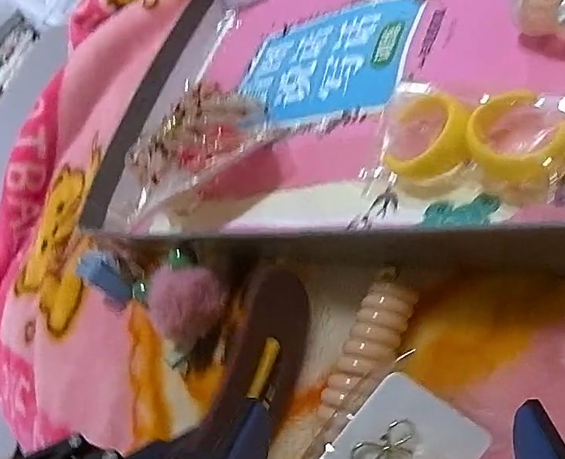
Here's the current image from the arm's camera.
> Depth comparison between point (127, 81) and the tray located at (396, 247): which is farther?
Point (127, 81), it's more distant.
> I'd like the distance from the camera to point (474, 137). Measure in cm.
The camera is 15.0 centimetres from point (474, 137).
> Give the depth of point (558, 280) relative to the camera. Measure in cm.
12.9 centimetres, roughly.
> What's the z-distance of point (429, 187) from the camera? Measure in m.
That's 0.174 metres.
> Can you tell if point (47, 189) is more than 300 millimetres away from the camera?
yes
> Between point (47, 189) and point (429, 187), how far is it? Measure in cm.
Close to 50.9 centimetres.
